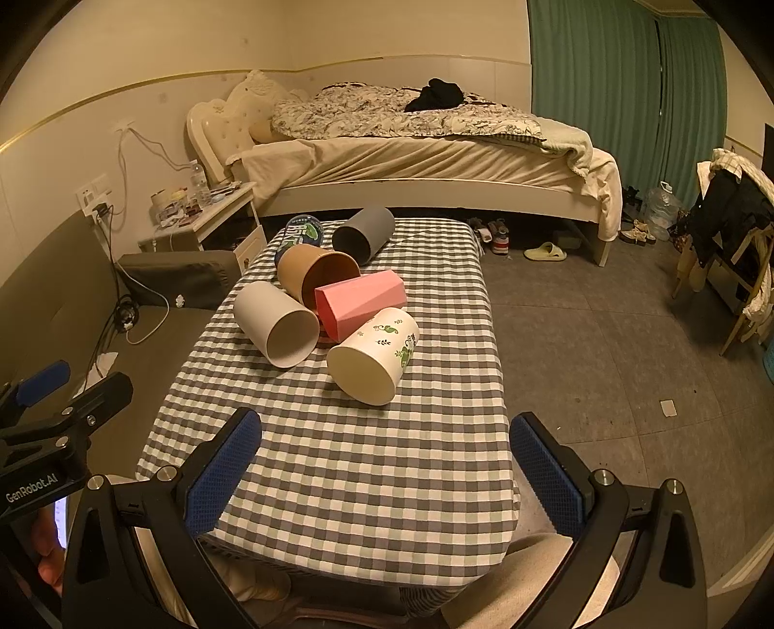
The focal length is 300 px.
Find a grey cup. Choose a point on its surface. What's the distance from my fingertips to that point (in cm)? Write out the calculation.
Where the fingertips would meet: at (388, 407), depth ≈ 12.9 cm
Grey cup: at (364, 234), depth ≈ 41.8 cm
Ahead = object depth - fingertip depth = 41.8 - 12.9 = 28.9 cm
Right of the fingertips ≈ -3.4 cm
Down from the fingertips ≈ -16.7 cm
Distance = sqrt(ahead^2 + right^2 + down^2) = sqrt(28.9^2 + (-3.4)^2 + (-16.7)^2) = 33.6 cm
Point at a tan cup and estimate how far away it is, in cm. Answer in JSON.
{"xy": [307, 267], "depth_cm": 32.4}
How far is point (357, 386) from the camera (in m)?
0.27
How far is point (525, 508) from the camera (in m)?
0.59
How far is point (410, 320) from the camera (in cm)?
29.2
